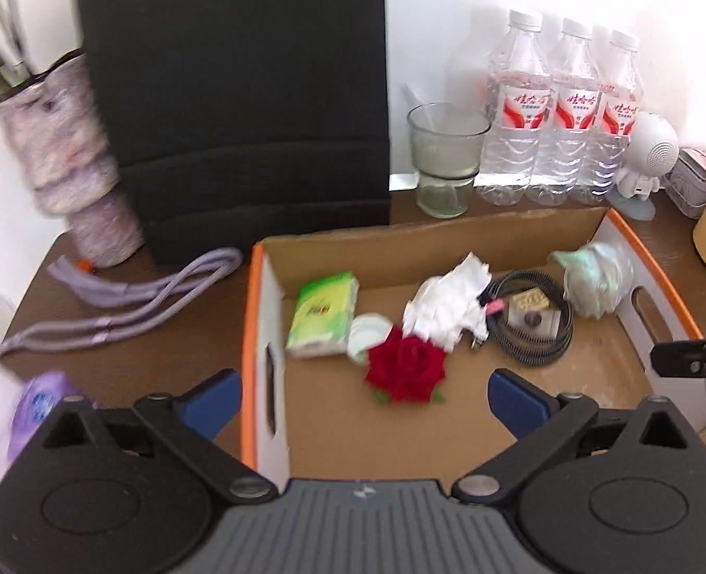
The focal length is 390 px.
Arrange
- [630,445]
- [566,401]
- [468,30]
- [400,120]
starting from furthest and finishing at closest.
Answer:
1. [400,120]
2. [468,30]
3. [566,401]
4. [630,445]

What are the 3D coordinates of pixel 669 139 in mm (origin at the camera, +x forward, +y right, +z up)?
(324, 373, 173)

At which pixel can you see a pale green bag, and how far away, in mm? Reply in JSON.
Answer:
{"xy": [596, 279], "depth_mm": 283}

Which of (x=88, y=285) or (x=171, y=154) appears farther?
(x=88, y=285)

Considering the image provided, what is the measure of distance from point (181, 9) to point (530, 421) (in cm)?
32.0

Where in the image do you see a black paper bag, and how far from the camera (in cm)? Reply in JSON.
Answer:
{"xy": [242, 83], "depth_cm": 26.0}

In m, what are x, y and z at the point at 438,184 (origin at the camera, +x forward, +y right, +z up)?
(0.386, 0.087, 0.105)

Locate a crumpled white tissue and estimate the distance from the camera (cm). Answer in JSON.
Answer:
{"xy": [446, 300], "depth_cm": 29.9}

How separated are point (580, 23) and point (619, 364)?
0.331m

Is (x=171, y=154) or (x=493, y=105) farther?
(x=493, y=105)

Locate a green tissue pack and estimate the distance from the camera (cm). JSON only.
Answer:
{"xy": [323, 314], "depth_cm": 30.0}

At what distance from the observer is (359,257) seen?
0.320 m

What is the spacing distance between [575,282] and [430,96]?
243 mm

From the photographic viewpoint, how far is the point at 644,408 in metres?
0.074

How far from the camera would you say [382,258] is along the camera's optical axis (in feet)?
1.063

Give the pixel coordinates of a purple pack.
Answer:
[40,410]

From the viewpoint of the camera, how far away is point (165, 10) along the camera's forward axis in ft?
0.690

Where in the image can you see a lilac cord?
(121,303)

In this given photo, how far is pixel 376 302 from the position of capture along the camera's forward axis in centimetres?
34.0

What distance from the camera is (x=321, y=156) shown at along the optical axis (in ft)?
1.011

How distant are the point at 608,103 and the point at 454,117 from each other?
176mm

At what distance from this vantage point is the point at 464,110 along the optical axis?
0.376 metres

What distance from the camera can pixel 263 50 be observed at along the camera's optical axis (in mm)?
241
